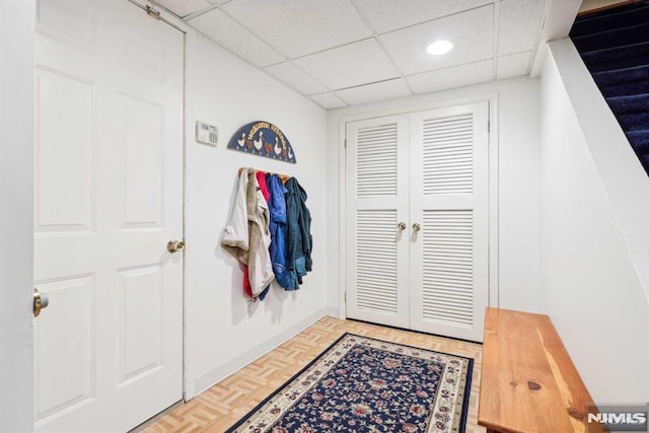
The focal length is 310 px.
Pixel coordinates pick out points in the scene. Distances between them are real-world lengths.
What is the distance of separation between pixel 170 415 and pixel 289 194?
170cm

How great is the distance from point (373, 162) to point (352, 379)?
200 centimetres

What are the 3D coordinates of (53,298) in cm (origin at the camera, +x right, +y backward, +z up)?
(-114, -129, -34)

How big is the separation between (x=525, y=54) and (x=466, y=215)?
4.20 ft

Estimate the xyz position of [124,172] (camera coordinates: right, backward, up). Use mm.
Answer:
(-1006, -1546, 219)

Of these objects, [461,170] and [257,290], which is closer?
[257,290]

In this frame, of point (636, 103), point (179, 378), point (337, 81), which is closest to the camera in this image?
point (636, 103)

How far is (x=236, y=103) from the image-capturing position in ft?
7.28

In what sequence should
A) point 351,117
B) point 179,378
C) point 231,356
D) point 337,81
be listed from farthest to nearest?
point 351,117 > point 337,81 > point 231,356 > point 179,378

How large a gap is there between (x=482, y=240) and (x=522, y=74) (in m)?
1.41

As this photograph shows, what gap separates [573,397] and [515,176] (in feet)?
6.28

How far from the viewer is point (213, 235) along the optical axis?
2041 millimetres

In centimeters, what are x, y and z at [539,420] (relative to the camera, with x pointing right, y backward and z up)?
(68, -97, -64)

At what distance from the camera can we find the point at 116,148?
1.51m

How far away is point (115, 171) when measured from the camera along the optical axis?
1.51 meters

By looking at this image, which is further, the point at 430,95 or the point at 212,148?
the point at 430,95

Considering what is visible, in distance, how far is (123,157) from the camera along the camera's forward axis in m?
1.54

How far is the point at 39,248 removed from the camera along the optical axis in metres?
1.24

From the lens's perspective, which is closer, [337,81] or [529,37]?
[529,37]

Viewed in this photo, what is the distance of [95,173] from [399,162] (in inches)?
95.1

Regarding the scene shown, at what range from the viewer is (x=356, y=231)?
3238 mm

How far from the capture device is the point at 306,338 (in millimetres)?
2789

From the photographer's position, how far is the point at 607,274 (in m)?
0.94
